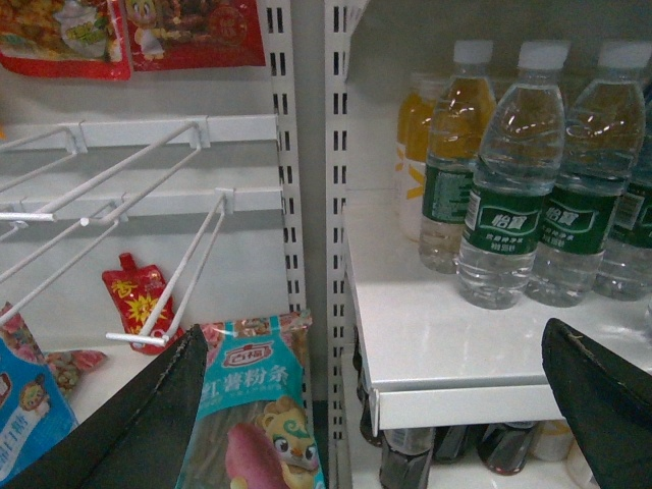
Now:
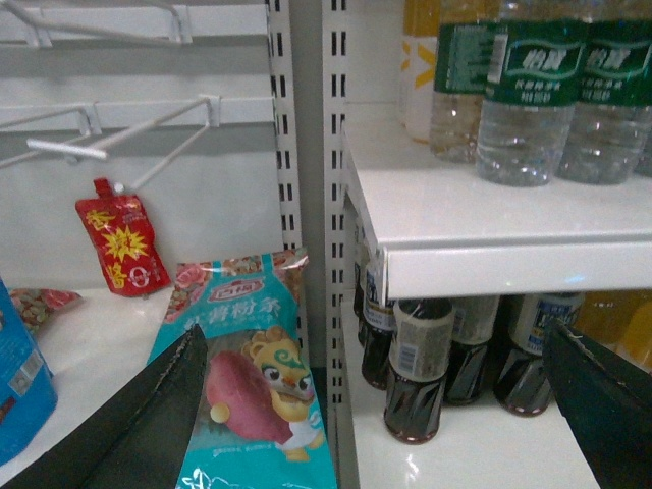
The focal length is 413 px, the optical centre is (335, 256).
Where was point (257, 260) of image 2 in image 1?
[265, 321]
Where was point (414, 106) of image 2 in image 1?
[406, 211]
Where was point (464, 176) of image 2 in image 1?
[446, 292]
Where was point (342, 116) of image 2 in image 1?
[343, 200]
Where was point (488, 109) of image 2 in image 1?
[465, 246]
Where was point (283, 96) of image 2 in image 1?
[290, 182]
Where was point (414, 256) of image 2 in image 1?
[399, 395]
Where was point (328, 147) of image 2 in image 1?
[330, 224]
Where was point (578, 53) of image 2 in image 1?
[536, 217]
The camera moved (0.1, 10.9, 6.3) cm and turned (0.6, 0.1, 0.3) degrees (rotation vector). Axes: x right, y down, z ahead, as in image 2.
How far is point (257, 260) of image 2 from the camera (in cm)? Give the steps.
Match in image 1: (265, 321)
Lens distortion: small
Without the rotation = (265, 321) rotated by (-0.6, -0.1, -0.3) degrees = (264, 326)
Disparity in y = 326 - 260 = 66 px
Pixels from centre = 326 - 256 = 70 px
Depth = (focal length × move down - pixels from centre × move ahead) / disparity = (413 × 10.9 - 70 × 6.3) / 66 = (4501.7 - 441) / 66 = 4060.7 / 66 = 61.5 cm
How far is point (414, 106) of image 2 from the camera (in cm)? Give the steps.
Match in image 1: (406, 211)
Lens distortion: small
Without the rotation = (406, 211) rotated by (-0.6, -0.1, -0.3) degrees = (405, 215)
Disparity in y = 215 - 106 = 109 px
Pixels from centre = 215 - 256 = -41 px
Depth = (focal length × move down - pixels from centre × move ahead) / disparity = (413 × 10.9 - (-41) × 6.3) / 109 = (4501.7 - (-258.3)) / 109 = 4760 / 109 = 43.7 cm
